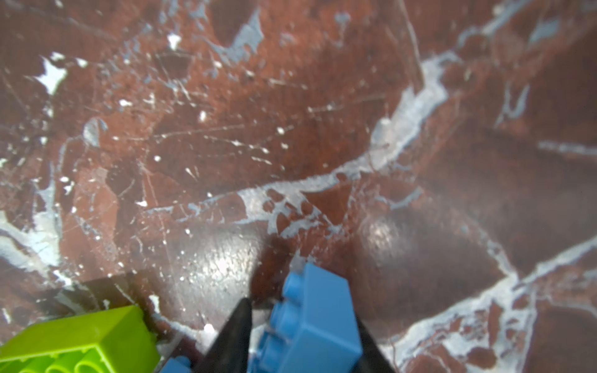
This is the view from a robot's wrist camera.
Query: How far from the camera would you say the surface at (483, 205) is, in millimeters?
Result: 79
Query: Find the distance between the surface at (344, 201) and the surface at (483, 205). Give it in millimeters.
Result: 52
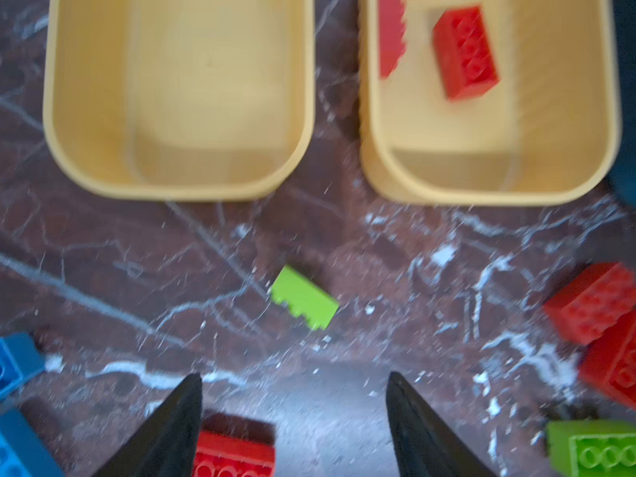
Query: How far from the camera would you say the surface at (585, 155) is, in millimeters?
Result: 201
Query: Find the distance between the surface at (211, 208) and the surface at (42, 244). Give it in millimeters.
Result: 140
